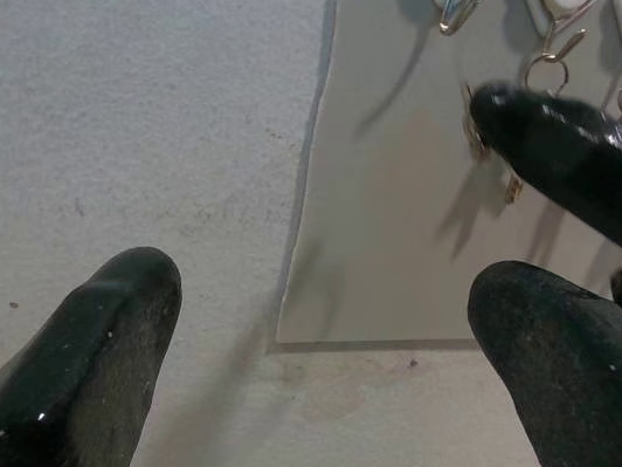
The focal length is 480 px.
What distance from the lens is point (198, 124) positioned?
0.208 m

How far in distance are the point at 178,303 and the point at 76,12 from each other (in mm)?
142

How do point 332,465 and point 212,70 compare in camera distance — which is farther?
point 332,465

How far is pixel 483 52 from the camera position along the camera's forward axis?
0.765ft

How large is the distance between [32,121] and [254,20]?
0.327ft

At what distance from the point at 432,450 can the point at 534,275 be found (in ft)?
0.932

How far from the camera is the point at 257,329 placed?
25.4 centimetres

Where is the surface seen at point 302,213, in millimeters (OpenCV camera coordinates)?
(-5, -10, 237)

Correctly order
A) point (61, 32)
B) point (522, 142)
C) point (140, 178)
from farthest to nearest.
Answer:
point (140, 178), point (61, 32), point (522, 142)

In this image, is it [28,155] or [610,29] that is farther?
[610,29]

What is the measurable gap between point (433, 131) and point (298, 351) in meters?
0.137

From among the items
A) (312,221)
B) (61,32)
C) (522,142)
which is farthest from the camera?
(312,221)

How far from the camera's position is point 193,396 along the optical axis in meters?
0.257

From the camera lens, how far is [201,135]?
21.0 cm

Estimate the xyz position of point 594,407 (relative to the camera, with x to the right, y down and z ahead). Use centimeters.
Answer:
(3.9, 2.4, 6.6)

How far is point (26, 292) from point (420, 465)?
10.80 inches

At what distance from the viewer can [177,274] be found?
0.335 ft

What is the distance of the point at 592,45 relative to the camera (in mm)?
249

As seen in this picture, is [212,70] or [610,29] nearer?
[212,70]

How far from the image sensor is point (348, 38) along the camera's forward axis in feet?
0.703

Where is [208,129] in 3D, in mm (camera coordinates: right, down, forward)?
(-46, -46, 210)

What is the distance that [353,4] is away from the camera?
0.688 feet

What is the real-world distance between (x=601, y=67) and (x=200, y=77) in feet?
0.681
